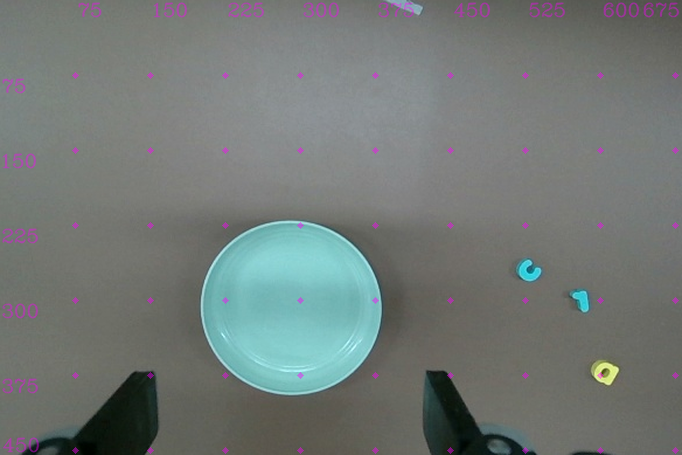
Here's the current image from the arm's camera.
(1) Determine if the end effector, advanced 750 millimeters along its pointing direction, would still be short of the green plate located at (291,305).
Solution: No.
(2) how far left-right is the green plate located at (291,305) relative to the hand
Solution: Left 23 millimeters.
